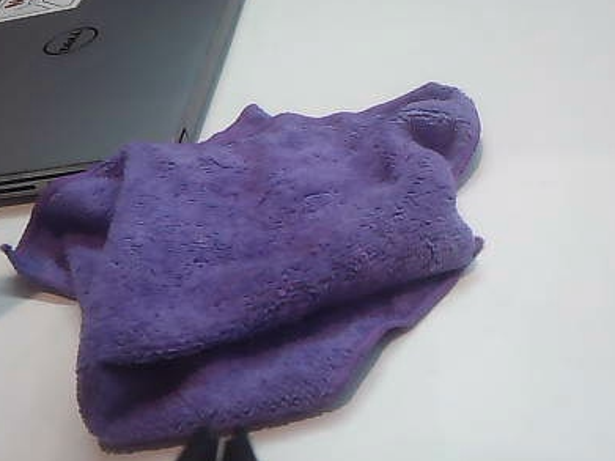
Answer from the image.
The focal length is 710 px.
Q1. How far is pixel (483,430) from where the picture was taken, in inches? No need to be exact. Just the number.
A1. 9

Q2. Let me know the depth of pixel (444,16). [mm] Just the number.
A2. 453

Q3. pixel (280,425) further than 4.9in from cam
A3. yes

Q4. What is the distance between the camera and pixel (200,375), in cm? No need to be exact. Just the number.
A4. 25

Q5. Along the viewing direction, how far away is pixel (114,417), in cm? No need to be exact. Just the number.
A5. 25

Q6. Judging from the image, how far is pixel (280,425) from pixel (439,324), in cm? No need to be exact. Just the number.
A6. 7

